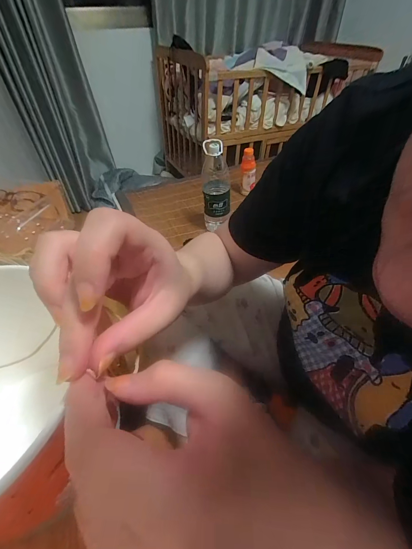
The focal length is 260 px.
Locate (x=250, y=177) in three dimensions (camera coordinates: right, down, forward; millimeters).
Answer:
(198, -436, 1155)

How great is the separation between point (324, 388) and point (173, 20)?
2856 millimetres

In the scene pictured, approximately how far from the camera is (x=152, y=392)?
4.96 inches

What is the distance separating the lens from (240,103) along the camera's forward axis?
4.432 feet

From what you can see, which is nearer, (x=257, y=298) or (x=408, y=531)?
(x=408, y=531)

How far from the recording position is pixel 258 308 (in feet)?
1.724

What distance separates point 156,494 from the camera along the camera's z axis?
91mm

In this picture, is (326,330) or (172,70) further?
(172,70)

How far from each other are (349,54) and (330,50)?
0.104 meters

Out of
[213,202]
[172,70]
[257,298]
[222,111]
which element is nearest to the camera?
[257,298]

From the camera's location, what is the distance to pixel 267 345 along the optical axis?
0.504m

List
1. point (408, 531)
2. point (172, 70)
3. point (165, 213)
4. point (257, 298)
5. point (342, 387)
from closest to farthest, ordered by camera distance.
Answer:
point (408, 531), point (342, 387), point (257, 298), point (165, 213), point (172, 70)

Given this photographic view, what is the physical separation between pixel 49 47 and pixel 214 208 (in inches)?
50.96

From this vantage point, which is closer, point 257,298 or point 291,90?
point 257,298

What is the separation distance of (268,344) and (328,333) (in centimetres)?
20.6

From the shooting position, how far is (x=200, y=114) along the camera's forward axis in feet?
4.425

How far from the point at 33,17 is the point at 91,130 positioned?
556 millimetres

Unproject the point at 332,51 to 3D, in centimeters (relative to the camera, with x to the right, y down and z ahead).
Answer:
(73.3, -129.4, 149.6)

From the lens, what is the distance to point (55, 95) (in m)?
1.432

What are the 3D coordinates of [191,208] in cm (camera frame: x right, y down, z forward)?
(-6.5, -29.4, 115.7)

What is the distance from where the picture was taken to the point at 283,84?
4.366 feet

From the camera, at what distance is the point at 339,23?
168.7 cm

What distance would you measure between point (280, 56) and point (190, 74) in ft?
1.564
